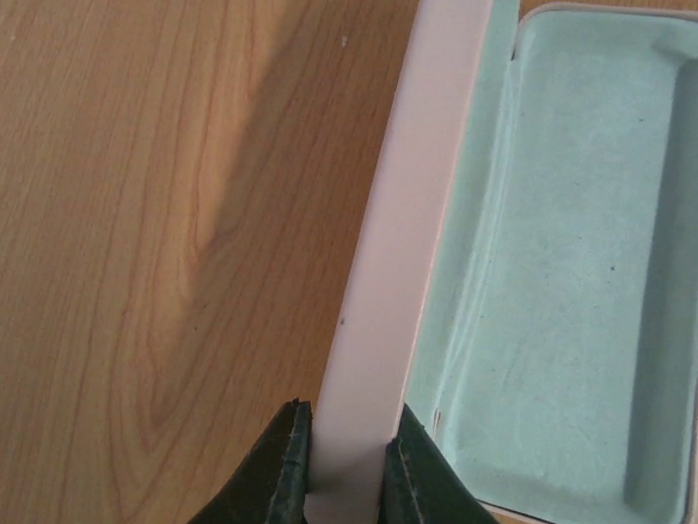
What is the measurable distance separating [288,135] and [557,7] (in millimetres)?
107

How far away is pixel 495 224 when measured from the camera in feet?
0.522

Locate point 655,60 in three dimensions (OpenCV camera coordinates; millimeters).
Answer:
(105, -69, 161)

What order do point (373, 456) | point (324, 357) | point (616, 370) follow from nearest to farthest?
point (373, 456) → point (616, 370) → point (324, 357)

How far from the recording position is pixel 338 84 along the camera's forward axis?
184mm

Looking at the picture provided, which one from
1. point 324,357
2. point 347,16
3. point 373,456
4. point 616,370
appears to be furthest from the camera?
point 347,16

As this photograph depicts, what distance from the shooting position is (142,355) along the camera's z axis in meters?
0.177

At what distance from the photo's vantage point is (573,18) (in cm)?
16.3

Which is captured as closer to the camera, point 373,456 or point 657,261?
point 373,456

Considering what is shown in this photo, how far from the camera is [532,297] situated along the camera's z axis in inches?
6.02

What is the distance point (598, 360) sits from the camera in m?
0.146

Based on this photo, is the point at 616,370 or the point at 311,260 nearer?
the point at 616,370

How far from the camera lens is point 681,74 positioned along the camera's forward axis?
0.519ft

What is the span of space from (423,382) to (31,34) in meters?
0.237

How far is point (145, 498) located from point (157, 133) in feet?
0.468

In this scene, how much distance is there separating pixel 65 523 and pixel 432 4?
207 mm

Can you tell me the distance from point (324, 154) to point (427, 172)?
103 millimetres

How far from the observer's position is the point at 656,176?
0.154 meters

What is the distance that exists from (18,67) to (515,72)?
22.0 cm

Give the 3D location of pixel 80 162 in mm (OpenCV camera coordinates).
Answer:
(-116, -43, 198)

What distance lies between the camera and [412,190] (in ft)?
0.269

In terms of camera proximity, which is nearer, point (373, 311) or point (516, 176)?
point (373, 311)

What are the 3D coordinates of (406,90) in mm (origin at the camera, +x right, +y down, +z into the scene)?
(11, -32, 86)
